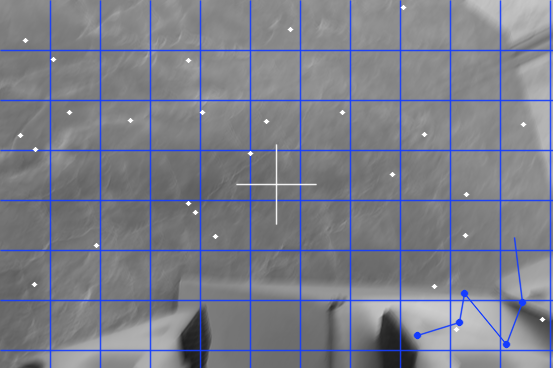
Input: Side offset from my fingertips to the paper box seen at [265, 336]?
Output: 0.8 cm to the left to line up with the paper box seen at [265, 336].
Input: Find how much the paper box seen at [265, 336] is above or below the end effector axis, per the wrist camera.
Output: 1.6 cm down in the wrist view.
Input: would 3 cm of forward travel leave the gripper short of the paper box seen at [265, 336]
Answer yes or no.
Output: no
